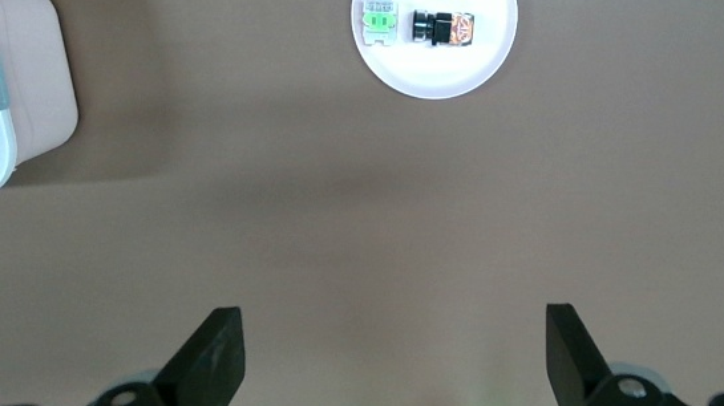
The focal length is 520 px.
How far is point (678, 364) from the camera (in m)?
0.67
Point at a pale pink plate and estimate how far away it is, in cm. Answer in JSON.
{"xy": [445, 80], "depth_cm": 59.5}
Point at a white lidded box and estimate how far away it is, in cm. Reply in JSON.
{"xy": [32, 72], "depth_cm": 52.3}
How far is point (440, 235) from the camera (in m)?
0.64
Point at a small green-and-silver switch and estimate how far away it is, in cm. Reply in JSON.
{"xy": [380, 12], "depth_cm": 55.8}
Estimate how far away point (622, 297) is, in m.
0.65
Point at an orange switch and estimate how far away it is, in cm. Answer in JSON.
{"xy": [443, 29], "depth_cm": 56.4}
